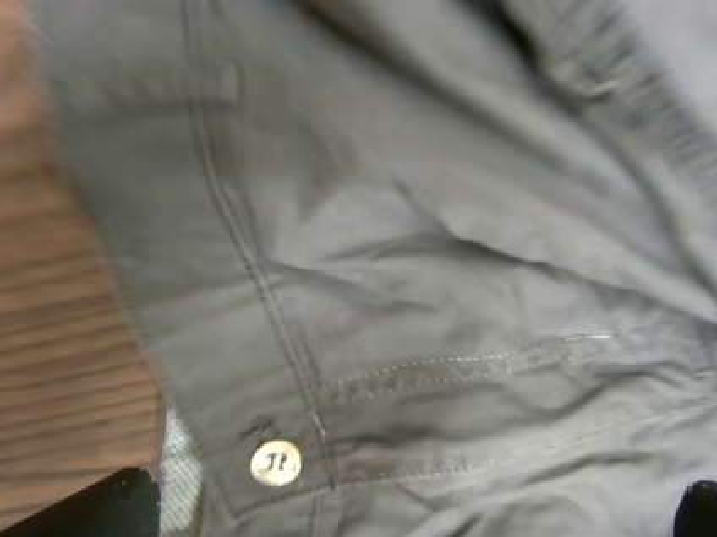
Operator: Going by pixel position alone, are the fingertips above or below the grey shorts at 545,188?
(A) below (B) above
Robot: A
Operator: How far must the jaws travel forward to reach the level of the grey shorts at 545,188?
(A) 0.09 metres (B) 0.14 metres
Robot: A
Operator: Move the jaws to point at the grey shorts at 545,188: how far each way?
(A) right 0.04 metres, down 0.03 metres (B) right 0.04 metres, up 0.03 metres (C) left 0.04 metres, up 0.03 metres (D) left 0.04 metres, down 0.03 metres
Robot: B
